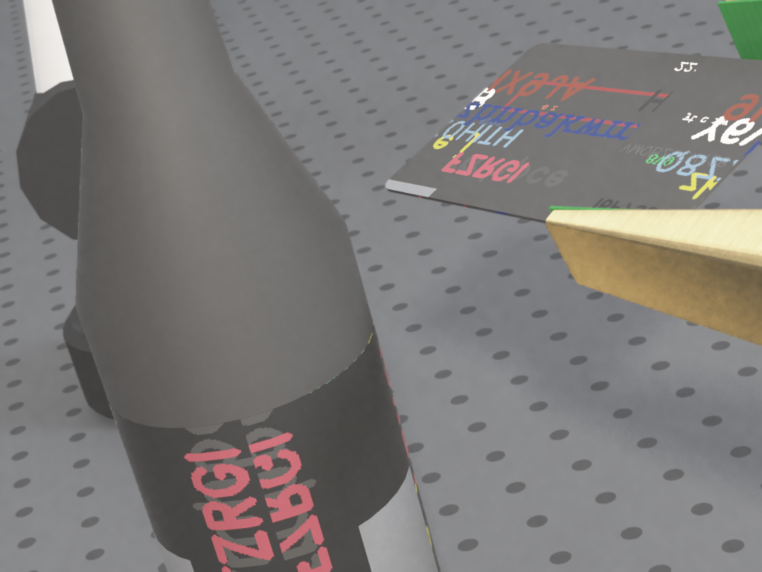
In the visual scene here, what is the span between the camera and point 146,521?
1.835ft

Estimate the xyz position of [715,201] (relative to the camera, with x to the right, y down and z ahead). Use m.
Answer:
(0.130, -0.033, 0.678)

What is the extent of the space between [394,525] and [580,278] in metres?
0.080

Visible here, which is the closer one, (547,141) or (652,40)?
(547,141)

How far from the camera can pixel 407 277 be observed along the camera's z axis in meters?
0.683

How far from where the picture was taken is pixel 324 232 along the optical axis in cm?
35.8

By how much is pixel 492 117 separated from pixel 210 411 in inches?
3.64

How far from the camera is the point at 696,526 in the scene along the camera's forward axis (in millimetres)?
483

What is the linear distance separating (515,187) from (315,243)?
1.68 inches

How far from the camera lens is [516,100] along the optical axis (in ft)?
1.267

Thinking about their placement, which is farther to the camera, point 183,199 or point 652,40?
point 652,40

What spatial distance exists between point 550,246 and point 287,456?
0.334 meters

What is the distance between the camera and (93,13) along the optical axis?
0.334 metres

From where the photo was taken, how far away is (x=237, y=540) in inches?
14.39

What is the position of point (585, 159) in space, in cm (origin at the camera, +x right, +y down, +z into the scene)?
(4.1, -2.6, 35.2)

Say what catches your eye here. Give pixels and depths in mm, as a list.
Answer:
- card (594,133): 359 mm

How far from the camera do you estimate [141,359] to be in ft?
1.152

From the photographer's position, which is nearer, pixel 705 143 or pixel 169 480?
pixel 705 143
